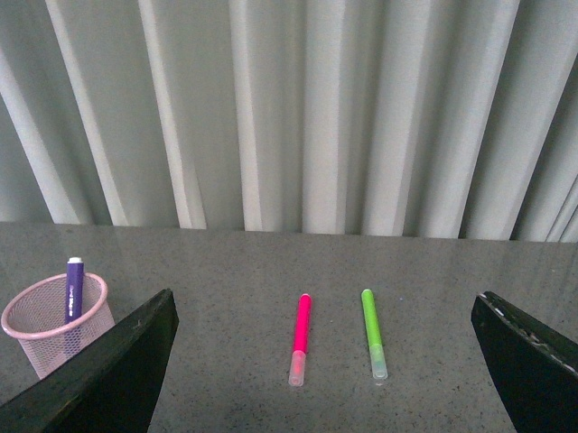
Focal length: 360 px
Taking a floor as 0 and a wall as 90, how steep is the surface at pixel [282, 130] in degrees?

Around 88 degrees.

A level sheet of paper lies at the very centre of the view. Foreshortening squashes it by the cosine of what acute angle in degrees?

Around 62 degrees.

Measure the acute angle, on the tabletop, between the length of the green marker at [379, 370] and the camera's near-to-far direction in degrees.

Around 4 degrees.

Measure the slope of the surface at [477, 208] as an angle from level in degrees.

Around 88 degrees.

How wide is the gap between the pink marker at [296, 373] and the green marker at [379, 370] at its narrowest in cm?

Around 7 cm.

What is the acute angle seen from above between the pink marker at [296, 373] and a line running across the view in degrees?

Around 83 degrees.

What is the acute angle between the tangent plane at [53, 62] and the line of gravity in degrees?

Around 0 degrees.

